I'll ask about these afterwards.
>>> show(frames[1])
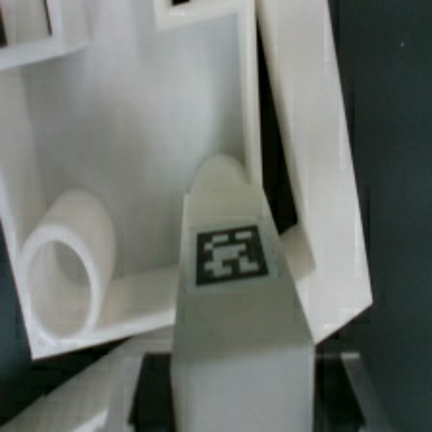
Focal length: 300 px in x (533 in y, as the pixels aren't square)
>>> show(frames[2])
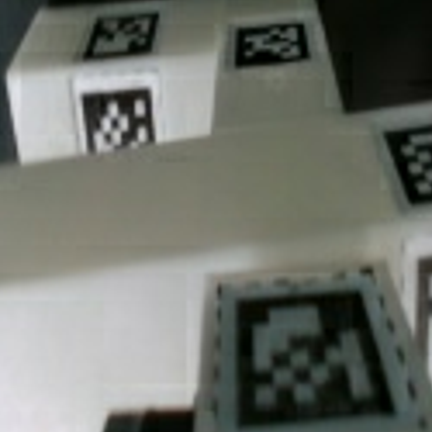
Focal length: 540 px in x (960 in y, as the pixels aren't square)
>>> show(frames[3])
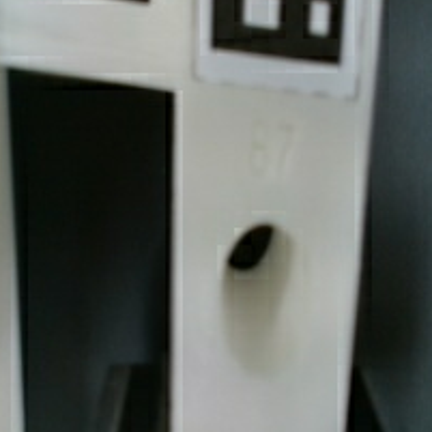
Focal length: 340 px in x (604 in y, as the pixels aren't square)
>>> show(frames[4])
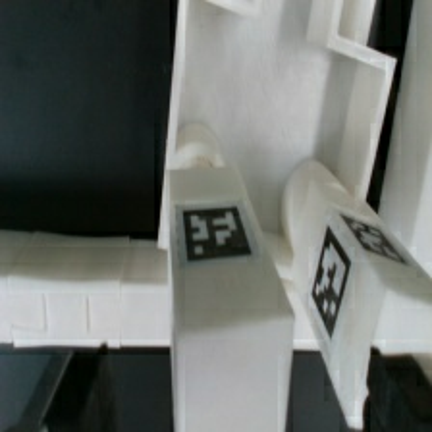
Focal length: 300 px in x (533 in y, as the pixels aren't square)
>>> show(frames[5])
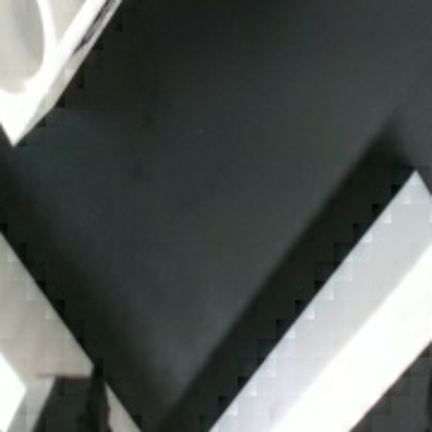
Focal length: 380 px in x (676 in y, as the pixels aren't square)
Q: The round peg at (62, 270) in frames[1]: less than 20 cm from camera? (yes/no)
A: yes
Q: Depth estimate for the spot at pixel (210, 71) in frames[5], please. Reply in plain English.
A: Roughly 15.6 cm from the viewpoint.
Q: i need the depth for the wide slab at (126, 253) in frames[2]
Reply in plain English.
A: It's about 10.2 cm away.
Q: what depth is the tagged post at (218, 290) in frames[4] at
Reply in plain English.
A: 8.3 cm, roughly.
